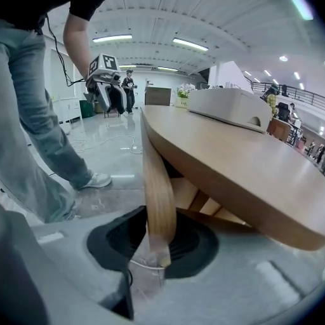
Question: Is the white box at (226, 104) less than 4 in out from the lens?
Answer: no

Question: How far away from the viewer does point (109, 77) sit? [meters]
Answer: 0.213 m

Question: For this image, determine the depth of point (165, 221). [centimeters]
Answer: 8.2 cm

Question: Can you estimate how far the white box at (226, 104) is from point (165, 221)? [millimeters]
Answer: 280 mm

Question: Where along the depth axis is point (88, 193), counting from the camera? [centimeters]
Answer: 51.0 cm

